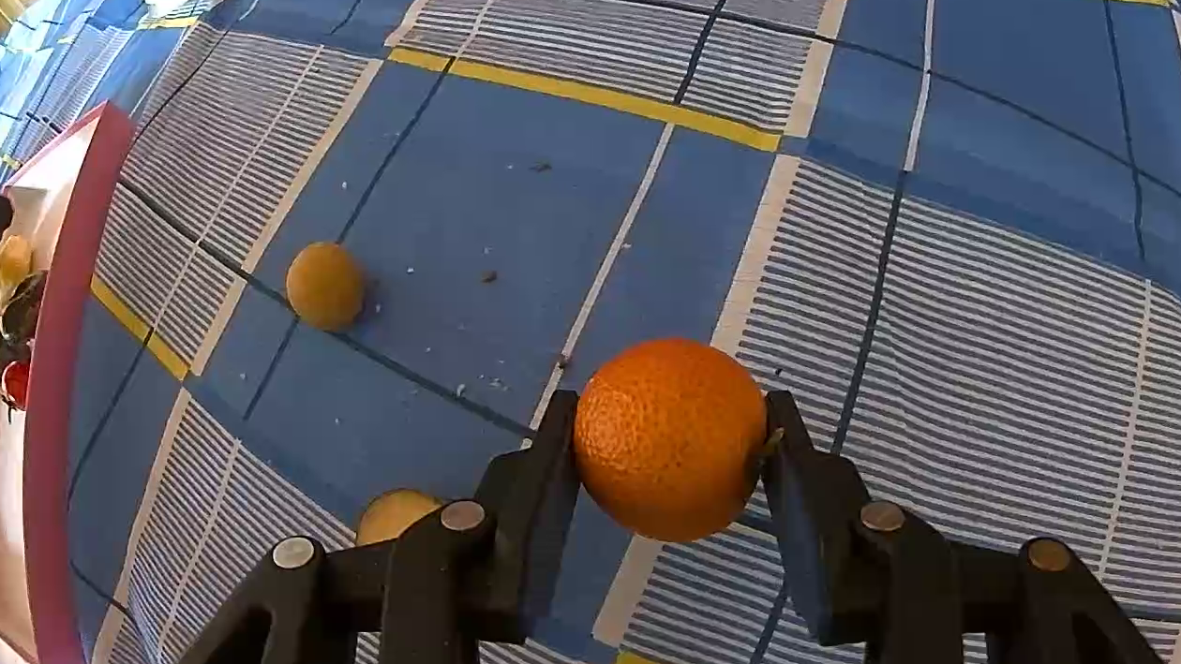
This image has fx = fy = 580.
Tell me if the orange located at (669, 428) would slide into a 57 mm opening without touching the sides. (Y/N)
Y

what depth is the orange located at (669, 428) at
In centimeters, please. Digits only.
9.5

